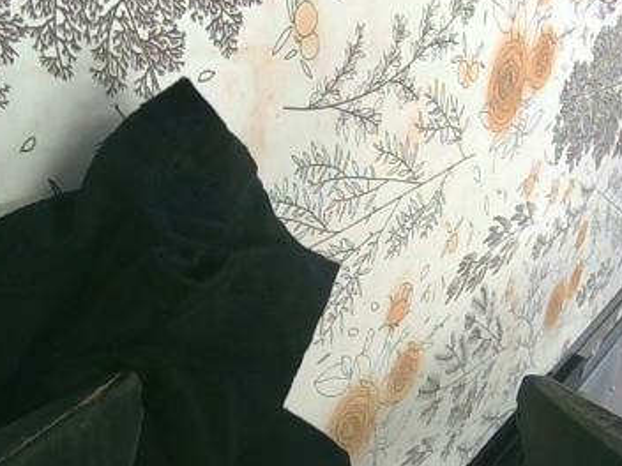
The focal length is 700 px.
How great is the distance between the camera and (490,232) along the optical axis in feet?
1.16

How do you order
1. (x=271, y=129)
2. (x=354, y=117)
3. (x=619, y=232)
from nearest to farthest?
1. (x=271, y=129)
2. (x=354, y=117)
3. (x=619, y=232)

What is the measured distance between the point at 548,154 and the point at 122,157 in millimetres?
310

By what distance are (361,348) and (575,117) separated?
229 millimetres

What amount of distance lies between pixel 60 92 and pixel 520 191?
0.28 meters

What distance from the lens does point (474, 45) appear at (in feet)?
0.95

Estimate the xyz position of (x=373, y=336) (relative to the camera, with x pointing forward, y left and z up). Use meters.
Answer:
(0.280, -0.026, -0.042)

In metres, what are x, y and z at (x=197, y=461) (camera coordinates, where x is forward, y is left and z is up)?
(0.156, 0.026, -0.053)

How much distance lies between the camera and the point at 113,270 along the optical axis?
0.14 metres

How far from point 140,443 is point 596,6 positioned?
36.2 cm

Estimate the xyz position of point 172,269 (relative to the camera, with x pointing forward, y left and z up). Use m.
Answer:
(0.145, 0.029, -0.008)

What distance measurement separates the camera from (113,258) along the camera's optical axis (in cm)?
14.1

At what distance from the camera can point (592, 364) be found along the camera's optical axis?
640 millimetres

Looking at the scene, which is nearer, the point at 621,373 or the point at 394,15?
the point at 394,15

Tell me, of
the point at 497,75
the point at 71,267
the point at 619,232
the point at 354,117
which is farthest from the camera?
the point at 619,232

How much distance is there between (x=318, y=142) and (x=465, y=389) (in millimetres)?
218

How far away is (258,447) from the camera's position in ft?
0.56

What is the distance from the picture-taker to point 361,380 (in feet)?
0.92

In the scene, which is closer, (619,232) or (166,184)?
(166,184)

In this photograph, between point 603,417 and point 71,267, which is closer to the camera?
point 603,417

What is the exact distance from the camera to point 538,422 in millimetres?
132

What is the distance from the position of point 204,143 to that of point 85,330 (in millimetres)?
46

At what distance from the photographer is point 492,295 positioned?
1.245 feet
